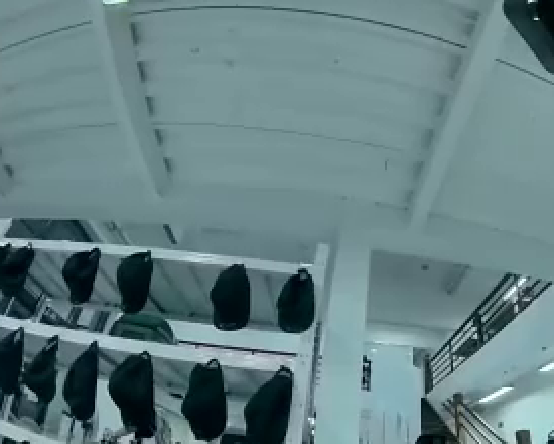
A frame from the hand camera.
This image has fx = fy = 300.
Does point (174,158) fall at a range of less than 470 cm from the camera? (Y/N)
Y
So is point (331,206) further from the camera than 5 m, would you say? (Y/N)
N
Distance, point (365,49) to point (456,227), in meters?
1.408 m
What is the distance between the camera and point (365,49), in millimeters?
1615 mm
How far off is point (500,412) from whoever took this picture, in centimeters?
375.6 cm
